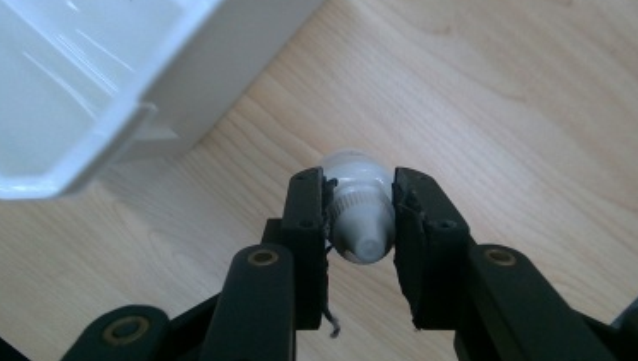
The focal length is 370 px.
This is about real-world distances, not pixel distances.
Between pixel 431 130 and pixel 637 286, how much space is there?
0.568ft

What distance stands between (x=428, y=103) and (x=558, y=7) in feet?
0.322

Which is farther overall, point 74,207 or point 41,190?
point 74,207

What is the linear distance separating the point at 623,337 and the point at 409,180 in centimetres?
5.7

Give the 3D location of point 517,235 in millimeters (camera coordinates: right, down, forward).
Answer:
(130, 36, 238)

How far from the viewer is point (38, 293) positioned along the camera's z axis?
0.254m

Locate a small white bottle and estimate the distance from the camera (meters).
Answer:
(360, 209), 0.098 meters

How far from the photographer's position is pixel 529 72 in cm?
22.7

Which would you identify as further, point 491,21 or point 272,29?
point 491,21

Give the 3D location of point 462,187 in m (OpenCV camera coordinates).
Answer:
(0.092, 0.004, 0.236)

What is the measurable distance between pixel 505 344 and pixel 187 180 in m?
0.221

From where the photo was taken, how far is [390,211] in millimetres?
105

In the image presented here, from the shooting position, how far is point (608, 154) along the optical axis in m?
0.231

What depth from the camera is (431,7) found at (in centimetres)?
22.5

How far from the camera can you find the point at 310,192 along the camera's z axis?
95mm

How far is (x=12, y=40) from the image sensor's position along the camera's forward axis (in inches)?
9.22

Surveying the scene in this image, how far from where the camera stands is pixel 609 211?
9.23 inches

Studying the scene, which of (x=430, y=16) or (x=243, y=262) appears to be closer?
(x=243, y=262)
